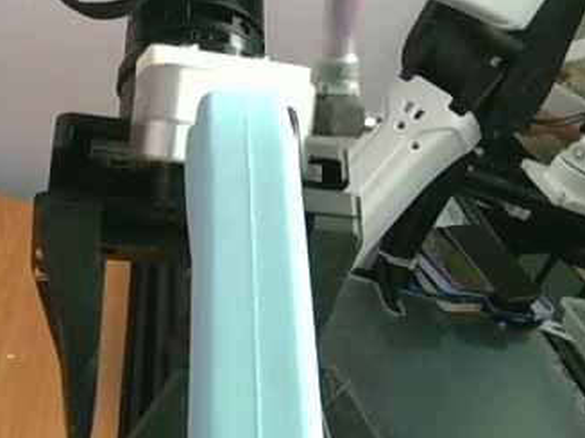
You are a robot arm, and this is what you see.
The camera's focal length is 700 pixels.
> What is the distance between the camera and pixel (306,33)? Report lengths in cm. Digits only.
75.0
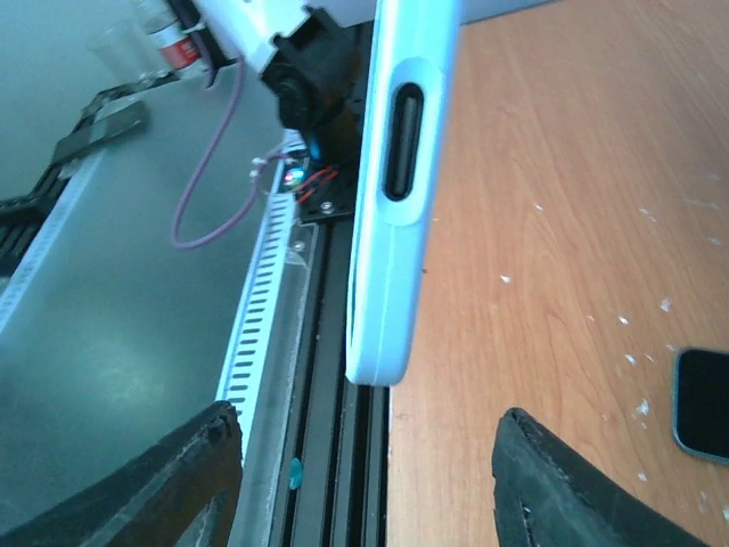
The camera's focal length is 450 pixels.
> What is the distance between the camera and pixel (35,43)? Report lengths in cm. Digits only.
83.9
